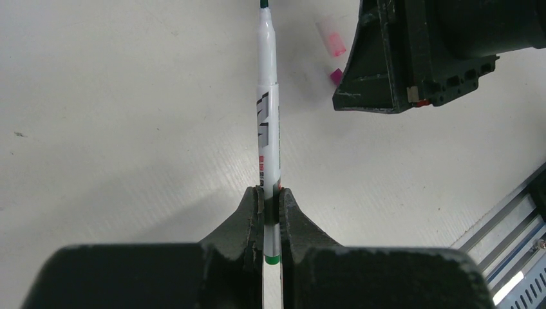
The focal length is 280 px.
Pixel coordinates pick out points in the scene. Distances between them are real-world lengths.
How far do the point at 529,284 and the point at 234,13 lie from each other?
445 millimetres

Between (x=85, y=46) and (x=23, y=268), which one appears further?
(x=85, y=46)

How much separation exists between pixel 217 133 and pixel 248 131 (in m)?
0.026

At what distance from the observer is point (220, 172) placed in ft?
0.755

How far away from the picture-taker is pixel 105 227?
7.86 inches

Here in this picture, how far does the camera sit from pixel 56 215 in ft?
0.627

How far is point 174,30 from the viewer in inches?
9.11

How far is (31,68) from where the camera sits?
197 millimetres

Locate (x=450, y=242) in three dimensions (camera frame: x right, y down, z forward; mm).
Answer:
(187, 92, 298)

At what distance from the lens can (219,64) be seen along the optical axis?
9.46 inches

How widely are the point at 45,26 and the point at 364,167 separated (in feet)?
0.936

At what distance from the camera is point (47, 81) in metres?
0.199

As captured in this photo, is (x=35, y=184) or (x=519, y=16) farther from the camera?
(x=35, y=184)

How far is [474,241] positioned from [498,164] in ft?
0.333

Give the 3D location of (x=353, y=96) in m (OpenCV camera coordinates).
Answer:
(0.060, -0.047, 0.217)

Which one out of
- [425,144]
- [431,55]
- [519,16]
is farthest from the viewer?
[425,144]

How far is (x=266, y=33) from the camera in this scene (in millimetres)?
121

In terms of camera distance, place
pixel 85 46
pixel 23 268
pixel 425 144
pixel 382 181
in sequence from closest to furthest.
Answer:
pixel 23 268
pixel 85 46
pixel 382 181
pixel 425 144

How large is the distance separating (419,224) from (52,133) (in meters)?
0.332

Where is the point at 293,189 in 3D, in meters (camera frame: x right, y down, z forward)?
(0.015, 0.028, 0.248)

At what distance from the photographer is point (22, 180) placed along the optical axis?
7.39 inches

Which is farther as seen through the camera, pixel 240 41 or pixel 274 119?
pixel 240 41

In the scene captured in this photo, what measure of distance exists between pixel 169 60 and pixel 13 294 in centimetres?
19.2
